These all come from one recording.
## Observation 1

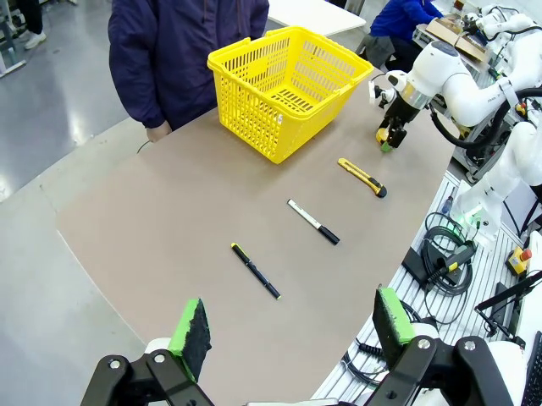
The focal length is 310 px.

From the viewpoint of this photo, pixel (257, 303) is 52.3 cm away.
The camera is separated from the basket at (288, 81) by 86.0 cm.
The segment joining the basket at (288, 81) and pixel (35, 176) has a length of 166.0 cm.
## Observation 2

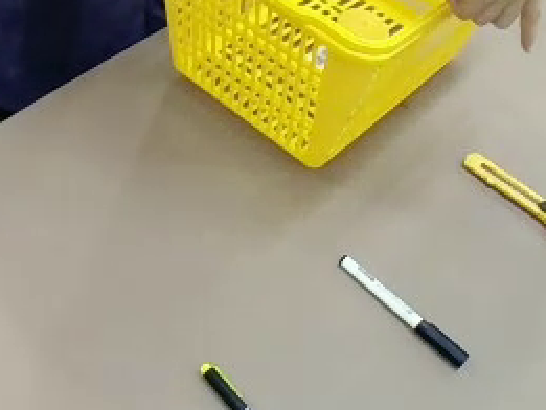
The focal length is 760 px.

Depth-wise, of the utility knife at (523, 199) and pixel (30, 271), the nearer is pixel (30, 271).
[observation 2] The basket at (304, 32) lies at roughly 55.9 cm from the camera.
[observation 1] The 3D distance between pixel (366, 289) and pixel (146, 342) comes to 42.3 cm.
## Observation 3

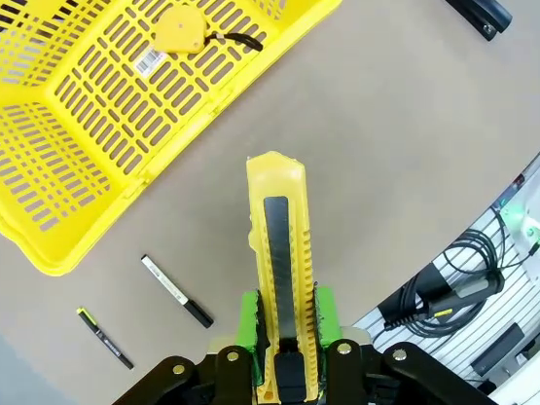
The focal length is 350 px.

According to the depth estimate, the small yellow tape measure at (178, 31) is 36.4 cm from the camera.
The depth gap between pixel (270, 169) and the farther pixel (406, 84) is 28.5 cm.
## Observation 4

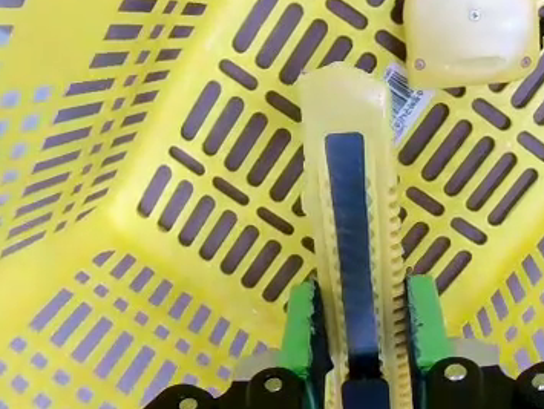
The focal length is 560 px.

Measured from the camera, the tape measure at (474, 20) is 20.7 cm away.
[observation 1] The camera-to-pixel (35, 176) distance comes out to 150.8 cm.
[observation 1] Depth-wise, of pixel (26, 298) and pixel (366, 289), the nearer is pixel (366, 289).
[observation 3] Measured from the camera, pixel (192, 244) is 45.6 cm away.
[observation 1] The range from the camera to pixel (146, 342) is 44.8 cm.
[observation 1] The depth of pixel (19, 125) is 168.3 cm.
